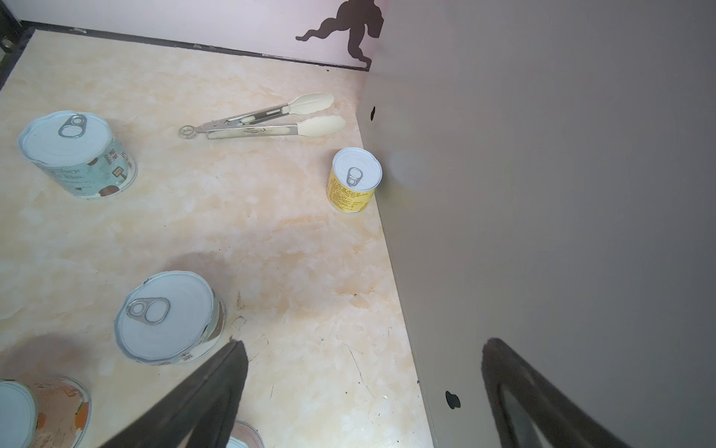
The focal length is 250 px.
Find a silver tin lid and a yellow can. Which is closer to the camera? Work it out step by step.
Silver tin lid: pixel (162, 319), depth ≈ 22.1 cm
Yellow can: pixel (356, 171), depth ≈ 36.3 cm
Comparison: 22.1 < 36.3
Closer to the camera: silver tin lid
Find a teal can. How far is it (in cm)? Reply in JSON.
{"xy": [68, 142], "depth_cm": 27.0}
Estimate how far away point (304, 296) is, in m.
0.320
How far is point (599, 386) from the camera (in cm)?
13.4
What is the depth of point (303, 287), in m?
0.324
